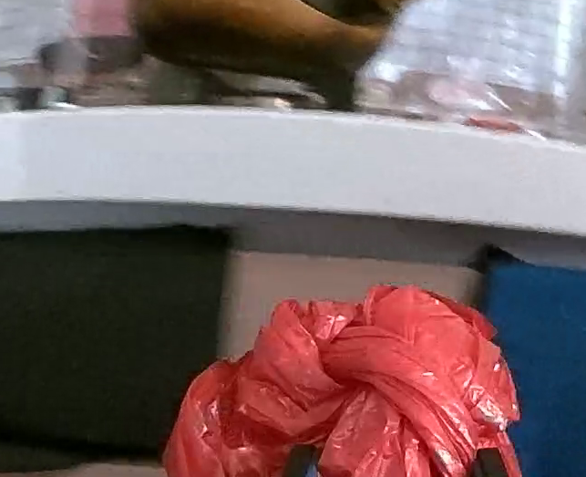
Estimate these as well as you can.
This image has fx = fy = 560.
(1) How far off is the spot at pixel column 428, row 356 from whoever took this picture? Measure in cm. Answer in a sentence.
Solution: The spot at pixel column 428, row 356 has a depth from the camera of 12.1 cm.
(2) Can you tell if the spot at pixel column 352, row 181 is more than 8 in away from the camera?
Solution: yep
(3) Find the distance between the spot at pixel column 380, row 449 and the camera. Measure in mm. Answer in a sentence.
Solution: The spot at pixel column 380, row 449 lies at roughly 103 mm from the camera.
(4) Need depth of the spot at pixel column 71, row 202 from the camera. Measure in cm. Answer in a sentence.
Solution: From the viewpoint of this photo, the spot at pixel column 71, row 202 is 33.7 cm away.
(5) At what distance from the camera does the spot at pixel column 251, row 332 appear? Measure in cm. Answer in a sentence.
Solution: The spot at pixel column 251, row 332 has a depth from the camera of 33.9 cm.
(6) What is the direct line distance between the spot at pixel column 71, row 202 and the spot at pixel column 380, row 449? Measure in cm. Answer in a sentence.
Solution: The direct distance between the spot at pixel column 71, row 202 and the spot at pixel column 380, row 449 works out to 29.0 cm.
